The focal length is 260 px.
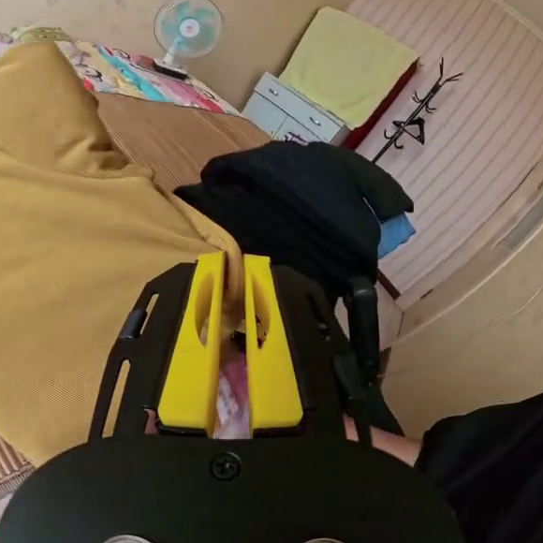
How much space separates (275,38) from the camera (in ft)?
5.966

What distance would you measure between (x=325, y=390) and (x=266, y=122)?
2505mm

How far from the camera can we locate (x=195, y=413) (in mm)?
61

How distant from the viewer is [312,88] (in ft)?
6.862

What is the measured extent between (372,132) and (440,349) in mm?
1966

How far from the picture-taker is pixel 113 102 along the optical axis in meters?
0.645

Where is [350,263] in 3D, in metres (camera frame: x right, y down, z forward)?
(0.142, -0.014, 0.466)

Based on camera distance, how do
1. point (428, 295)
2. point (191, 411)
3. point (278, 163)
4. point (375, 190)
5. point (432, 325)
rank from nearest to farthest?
point (191, 411), point (278, 163), point (375, 190), point (432, 325), point (428, 295)

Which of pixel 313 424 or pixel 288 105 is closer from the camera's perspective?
pixel 313 424

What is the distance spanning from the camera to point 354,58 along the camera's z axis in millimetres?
1820

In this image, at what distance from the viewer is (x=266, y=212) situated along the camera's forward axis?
0.442 m

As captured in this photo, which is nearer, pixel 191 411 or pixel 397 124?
pixel 191 411

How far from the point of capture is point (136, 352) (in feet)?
0.237

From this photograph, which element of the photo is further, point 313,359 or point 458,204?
point 458,204

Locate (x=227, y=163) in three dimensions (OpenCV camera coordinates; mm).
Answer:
(-69, -177, 406)

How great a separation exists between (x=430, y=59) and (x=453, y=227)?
1628 millimetres

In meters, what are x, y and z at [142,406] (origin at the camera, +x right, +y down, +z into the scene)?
(-0.033, 0.037, 0.060)

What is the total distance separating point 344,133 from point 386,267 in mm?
1469

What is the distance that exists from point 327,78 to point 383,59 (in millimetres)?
543

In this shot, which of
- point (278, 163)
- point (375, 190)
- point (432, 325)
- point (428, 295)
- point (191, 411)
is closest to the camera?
point (191, 411)

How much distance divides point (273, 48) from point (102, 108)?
2.102 metres

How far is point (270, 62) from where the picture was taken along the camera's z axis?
6.650 feet

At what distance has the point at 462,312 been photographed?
4.798 ft
